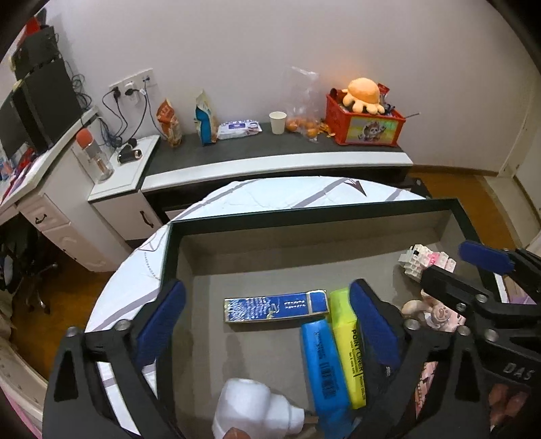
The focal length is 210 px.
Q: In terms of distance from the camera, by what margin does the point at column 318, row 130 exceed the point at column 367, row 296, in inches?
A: 29.2 inches
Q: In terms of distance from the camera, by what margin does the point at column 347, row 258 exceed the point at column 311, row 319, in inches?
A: 1.2 inches
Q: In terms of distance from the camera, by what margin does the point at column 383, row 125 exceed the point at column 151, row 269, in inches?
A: 20.9 inches
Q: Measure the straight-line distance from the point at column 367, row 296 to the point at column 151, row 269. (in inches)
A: 7.5 inches
